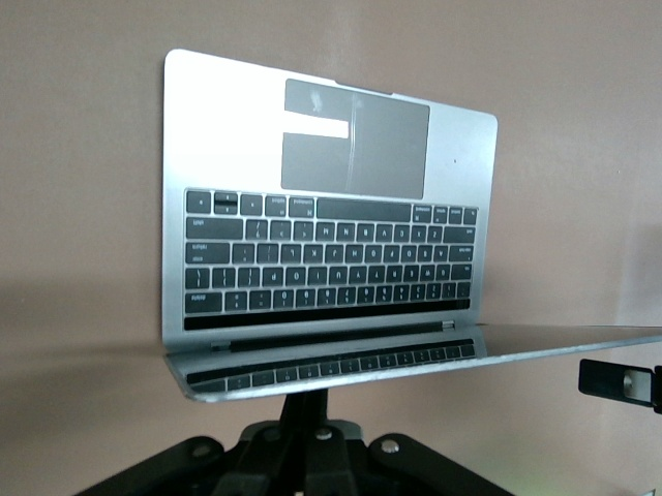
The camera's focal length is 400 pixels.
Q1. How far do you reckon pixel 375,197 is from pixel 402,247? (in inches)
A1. Around 2.1 inches, point to point.

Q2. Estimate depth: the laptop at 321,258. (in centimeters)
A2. Roughly 33.2 centimeters from the viewpoint.

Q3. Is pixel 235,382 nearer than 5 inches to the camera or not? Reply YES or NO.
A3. NO

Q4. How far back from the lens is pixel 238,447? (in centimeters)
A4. 12.0 centimeters.

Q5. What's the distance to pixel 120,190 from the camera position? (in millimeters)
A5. Roughly 268 millimeters.

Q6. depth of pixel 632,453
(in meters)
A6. Maybe 0.601 meters.

